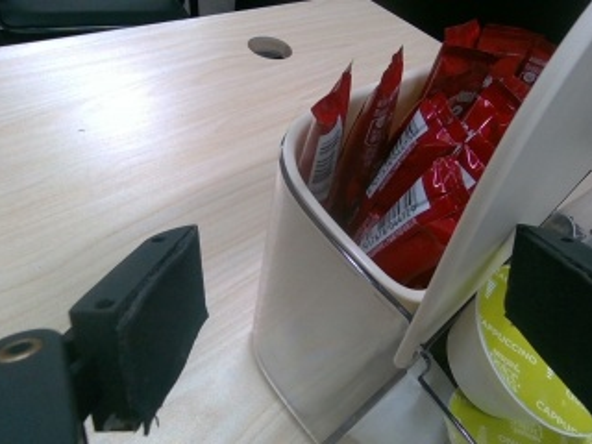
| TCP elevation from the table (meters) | 0.130 |
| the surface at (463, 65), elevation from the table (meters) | 0.151 |
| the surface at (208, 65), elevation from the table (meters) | 0.000 |
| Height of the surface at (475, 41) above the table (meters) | 0.155 |
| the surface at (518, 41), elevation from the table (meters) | 0.156 |
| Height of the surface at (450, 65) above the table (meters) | 0.150 |
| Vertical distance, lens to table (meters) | 0.217 |
